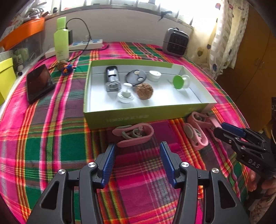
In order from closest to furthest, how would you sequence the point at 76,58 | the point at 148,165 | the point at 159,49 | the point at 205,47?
the point at 148,165, the point at 76,58, the point at 159,49, the point at 205,47

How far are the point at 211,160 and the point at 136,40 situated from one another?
65.7 centimetres

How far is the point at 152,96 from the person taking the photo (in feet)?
0.64

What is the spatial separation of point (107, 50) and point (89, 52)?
0.07m

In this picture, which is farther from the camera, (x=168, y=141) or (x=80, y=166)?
(x=168, y=141)

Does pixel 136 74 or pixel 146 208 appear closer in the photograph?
pixel 146 208

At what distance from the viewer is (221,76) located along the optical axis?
76.3cm

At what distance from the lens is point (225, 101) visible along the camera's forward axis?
26.7cm

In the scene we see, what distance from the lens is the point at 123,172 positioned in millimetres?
109

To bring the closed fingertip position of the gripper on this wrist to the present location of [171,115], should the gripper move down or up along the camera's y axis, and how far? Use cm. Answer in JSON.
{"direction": "up", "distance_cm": 3.7}

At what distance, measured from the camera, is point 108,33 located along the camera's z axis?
428 mm

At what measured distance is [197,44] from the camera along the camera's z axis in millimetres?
523

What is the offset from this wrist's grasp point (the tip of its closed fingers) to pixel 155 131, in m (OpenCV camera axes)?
(0.026, -0.013, 0.021)

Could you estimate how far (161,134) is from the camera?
15.1 cm

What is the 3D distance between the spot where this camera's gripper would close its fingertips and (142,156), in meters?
0.02

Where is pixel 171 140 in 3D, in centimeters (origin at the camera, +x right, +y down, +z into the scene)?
(4.9, 3.4, 14.7)

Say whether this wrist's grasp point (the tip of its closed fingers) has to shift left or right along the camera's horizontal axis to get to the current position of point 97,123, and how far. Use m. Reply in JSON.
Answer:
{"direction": "left", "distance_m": 0.049}

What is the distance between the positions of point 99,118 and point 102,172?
6.5 centimetres

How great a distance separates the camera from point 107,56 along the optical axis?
0.911ft

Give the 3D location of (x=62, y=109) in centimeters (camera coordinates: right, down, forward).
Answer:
(-12.4, -1.2, 14.2)

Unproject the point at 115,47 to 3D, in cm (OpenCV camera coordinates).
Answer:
(-9.1, -27.4, 35.0)

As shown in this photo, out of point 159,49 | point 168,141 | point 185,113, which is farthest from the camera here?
point 159,49

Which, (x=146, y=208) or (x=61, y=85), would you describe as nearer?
(x=146, y=208)

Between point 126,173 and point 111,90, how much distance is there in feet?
0.45

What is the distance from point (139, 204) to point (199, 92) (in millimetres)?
252

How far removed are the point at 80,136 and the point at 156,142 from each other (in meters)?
0.10

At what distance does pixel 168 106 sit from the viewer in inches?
5.33
